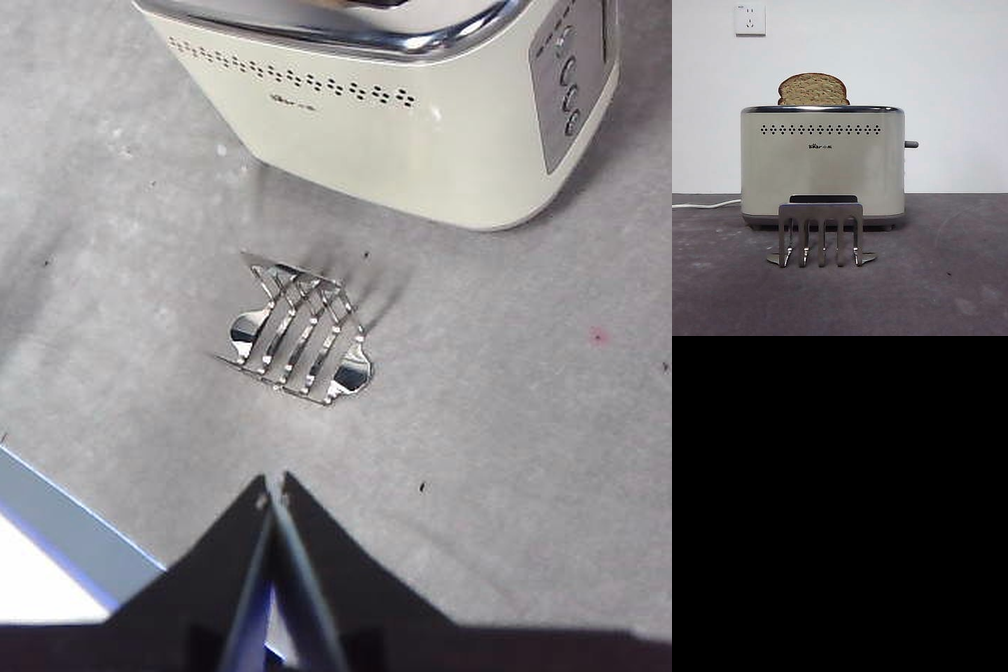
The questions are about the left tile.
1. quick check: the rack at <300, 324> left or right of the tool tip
right
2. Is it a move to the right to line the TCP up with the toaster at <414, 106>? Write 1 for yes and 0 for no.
1
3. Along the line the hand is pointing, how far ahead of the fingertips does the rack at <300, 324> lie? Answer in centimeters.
35.2 cm
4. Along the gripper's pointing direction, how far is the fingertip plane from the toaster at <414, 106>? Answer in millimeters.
243 mm
